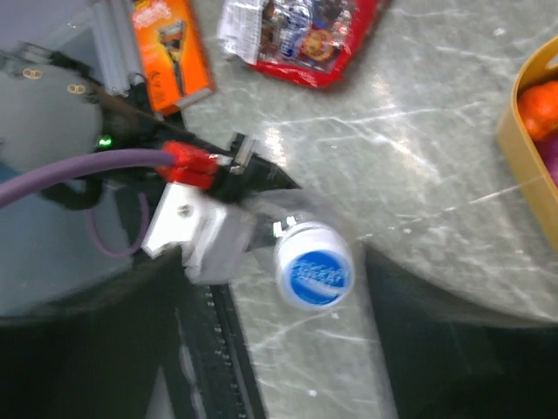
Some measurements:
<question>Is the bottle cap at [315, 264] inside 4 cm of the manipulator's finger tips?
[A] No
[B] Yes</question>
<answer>B</answer>
